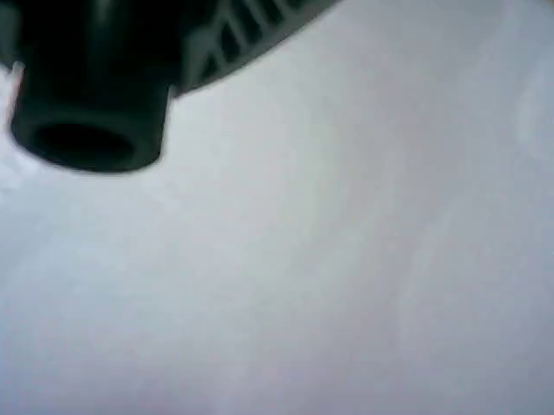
> What's the range from the camera to point (x=496, y=119)?
(A) 20 cm
(B) 33 cm
(C) 12 cm
A
> How far apart are point (x=496, y=119) and point (x=371, y=172) in real space, point to point?
(A) 27 cm
(B) 7 cm
(C) 13 cm
(D) 53 cm
B
> Find the real distance, not the image one, between point (x=468, y=106) and point (x=361, y=104).
(A) 5 cm
(B) 2 cm
A
> Does point (x=331, y=107) sit beyond the 13 cm mark from the camera?
(A) Yes
(B) No
A
> Work out how far point (x=361, y=104) is from the camera's viewpoint.
(A) 5 cm
(B) 10 cm
(C) 2 cm
(D) 20 cm
D
> Estimate depth: point (x=468, y=106).
(A) 13 cm
(B) 31 cm
(C) 20 cm
C
